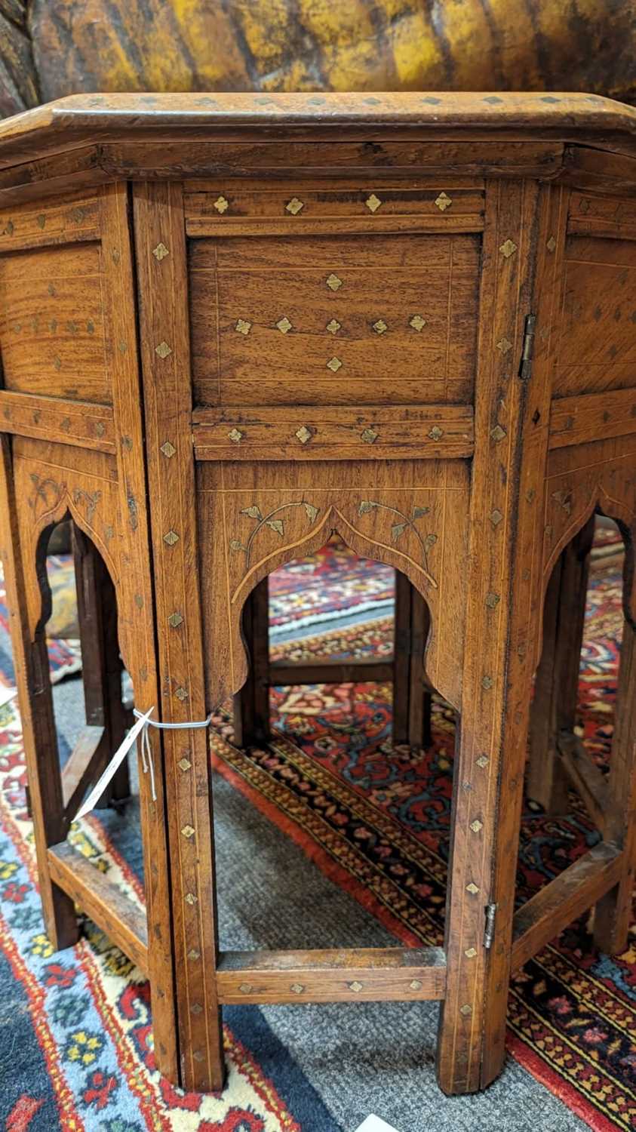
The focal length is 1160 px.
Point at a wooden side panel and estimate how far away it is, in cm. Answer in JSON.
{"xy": [333, 318], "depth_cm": 67.6}
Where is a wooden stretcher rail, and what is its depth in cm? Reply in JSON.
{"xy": [332, 975], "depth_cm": 78.3}
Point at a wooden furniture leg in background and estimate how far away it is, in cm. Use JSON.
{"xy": [559, 674], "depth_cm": 111.4}
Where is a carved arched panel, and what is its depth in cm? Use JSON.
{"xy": [305, 522], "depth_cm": 71.2}
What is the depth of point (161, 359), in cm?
67.8
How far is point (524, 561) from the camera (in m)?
0.728
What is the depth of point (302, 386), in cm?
68.6
